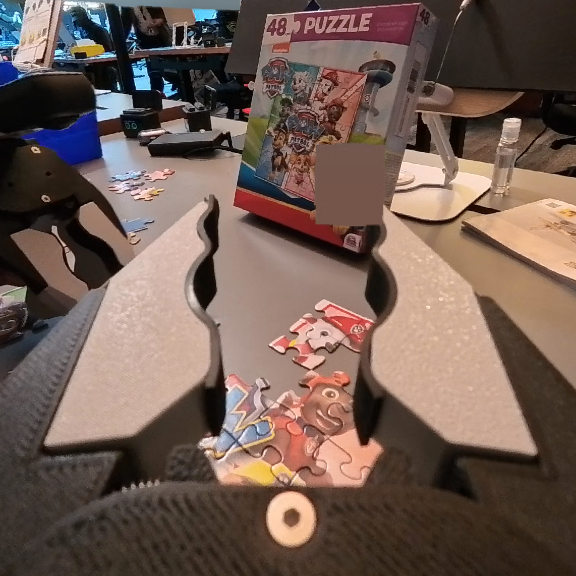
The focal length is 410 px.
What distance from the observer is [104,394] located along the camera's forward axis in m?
0.07

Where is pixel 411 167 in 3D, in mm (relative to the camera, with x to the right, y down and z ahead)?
(180, -180, 569)

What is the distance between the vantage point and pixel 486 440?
0.215 ft

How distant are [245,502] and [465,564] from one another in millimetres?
26

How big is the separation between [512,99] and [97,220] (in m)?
0.35

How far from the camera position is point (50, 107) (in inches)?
8.72

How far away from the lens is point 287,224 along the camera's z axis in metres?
0.42

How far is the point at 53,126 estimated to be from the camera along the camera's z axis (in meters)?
0.24

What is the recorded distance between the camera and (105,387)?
0.07 m

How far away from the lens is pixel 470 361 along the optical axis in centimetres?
7.7

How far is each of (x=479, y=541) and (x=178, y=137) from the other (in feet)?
2.50

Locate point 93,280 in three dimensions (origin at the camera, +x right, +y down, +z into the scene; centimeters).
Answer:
(-15.7, -1.0, 33.2)

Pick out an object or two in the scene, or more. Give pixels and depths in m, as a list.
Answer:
- grey worktop (569, 340): 0.280 m

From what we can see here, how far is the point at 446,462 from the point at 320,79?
1.242ft

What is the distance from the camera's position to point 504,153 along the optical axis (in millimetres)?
465
